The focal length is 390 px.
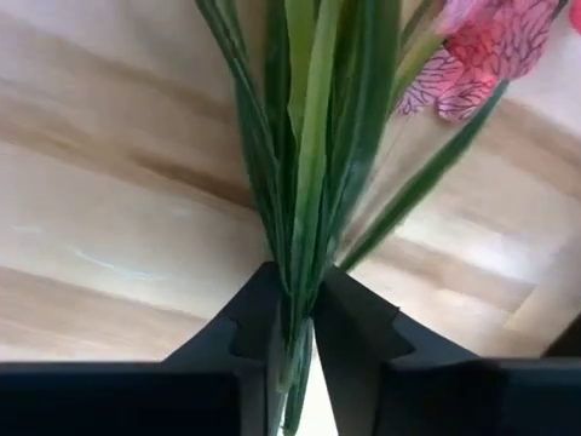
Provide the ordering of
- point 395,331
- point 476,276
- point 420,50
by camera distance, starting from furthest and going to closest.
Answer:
1. point 476,276
2. point 420,50
3. point 395,331

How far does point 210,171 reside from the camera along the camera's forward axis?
9.5cm

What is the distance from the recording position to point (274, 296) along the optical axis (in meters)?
0.082

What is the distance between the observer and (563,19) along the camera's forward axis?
0.092 m

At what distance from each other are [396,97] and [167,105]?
0.174 ft

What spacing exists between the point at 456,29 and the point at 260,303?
73 millimetres

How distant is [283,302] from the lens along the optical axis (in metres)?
0.094

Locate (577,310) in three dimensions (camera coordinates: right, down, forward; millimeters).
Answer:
(96, 31, 138)

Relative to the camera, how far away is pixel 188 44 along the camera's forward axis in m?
0.081

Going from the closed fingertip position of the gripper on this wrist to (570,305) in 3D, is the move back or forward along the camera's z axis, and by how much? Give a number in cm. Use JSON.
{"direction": "forward", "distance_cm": 2.6}

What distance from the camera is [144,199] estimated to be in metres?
0.096

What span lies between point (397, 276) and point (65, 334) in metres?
0.099

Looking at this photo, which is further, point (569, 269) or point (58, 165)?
point (569, 269)

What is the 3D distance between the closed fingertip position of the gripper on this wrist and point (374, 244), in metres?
0.022

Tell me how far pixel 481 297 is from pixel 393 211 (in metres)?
0.048

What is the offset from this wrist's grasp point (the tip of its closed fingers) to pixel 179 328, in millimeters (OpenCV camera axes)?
(-37, 16, 6)

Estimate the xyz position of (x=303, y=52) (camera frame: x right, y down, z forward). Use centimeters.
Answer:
(0.3, -3.5, 8.3)

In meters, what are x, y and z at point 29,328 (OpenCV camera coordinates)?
(-0.075, 0.032, 0.108)

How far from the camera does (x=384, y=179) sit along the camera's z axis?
0.105 m

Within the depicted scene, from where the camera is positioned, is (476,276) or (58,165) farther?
(476,276)

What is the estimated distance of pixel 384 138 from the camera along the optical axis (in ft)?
0.327

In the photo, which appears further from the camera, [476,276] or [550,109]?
[476,276]

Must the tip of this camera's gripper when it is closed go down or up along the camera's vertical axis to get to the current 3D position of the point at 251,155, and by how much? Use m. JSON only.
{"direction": "up", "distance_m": 0.032}

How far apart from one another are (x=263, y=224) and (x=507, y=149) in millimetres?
67

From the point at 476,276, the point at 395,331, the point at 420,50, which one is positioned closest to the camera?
the point at 395,331

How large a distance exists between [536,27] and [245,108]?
6.6cm

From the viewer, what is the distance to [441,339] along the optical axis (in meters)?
0.067
